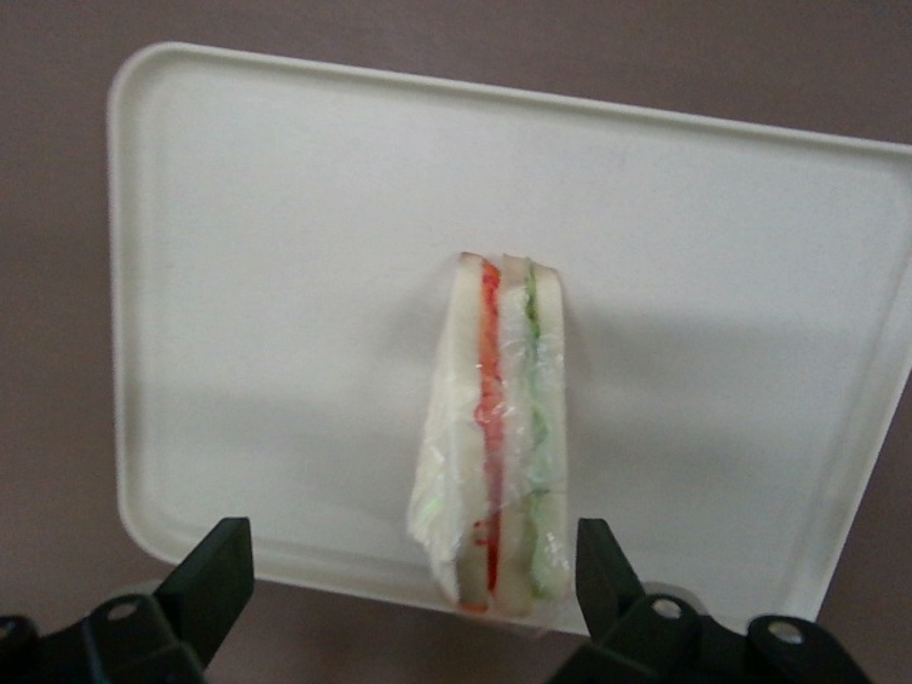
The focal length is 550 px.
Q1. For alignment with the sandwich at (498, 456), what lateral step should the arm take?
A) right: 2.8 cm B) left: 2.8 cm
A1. A) right: 2.8 cm

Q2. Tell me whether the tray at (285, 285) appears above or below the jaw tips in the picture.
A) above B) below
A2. A) above

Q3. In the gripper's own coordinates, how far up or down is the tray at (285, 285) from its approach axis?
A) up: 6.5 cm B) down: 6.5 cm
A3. A) up: 6.5 cm

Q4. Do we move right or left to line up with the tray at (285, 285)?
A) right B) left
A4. B) left

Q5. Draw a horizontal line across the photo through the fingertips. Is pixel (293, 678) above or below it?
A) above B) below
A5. B) below

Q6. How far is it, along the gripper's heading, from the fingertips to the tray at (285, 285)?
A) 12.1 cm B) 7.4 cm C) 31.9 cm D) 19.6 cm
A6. A) 12.1 cm

